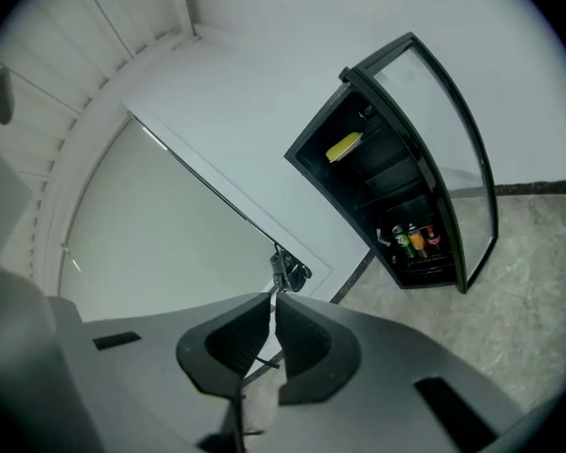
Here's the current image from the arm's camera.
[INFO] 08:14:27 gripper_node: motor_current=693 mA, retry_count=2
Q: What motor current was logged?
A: The logged motor current was 693 mA.
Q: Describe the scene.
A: A wide-angle, tilted view shows a room with pale walls and a grey floor. A small cabinet with its glass door open holds a yellow item and several colourful drink containers. Dark gripper fingers reach in from the bottom of the view.
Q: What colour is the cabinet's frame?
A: Black
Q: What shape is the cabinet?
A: It is a rectangular box, which looks curved through the wide-angle lens.
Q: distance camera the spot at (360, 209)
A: 26.3 inches
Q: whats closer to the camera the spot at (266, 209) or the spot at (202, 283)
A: the spot at (266, 209)
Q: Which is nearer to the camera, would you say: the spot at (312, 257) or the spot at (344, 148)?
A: the spot at (344, 148)
